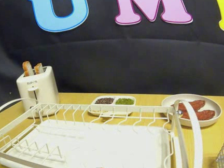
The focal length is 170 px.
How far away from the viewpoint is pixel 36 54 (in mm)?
796

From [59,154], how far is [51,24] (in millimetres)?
684

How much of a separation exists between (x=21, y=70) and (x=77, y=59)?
0.347 meters

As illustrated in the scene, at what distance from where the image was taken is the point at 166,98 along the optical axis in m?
0.566

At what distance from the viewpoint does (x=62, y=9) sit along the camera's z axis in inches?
28.21

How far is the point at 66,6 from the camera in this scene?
71.0cm

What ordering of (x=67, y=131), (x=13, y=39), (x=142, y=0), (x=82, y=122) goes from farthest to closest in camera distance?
(x=13, y=39), (x=142, y=0), (x=82, y=122), (x=67, y=131)

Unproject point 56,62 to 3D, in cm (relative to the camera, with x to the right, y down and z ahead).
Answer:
(-26.6, -12.5, 79.4)

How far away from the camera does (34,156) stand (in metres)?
0.312

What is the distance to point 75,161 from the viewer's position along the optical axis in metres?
0.294

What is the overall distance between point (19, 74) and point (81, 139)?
678 millimetres

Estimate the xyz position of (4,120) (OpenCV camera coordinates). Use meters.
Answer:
(-0.388, 0.150, 0.516)

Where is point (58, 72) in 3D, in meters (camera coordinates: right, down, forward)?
(-0.258, -0.069, 0.808)

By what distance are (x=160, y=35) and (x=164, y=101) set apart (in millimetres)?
338

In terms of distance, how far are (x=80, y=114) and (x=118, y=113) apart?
12.8cm

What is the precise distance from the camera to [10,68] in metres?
0.837

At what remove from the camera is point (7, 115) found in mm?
572

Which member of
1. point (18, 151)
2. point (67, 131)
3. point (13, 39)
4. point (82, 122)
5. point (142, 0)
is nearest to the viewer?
point (18, 151)

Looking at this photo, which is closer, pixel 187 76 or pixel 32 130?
pixel 32 130

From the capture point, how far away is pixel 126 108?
1.478ft

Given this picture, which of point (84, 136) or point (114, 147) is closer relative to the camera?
point (114, 147)

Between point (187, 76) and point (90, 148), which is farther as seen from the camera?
point (187, 76)

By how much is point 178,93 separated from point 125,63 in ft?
0.929
